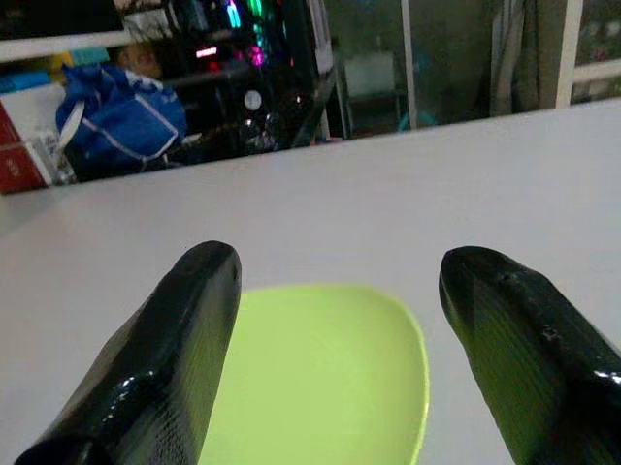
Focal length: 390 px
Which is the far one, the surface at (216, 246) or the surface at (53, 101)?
The surface at (53, 101) is the farther one.
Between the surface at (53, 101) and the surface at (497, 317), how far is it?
About 113.0 cm, straight-line.
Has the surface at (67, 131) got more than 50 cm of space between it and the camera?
yes
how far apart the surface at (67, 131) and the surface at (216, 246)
Roughly 96.2 cm.
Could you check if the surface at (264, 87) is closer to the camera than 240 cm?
yes
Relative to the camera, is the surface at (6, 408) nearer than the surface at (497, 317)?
no
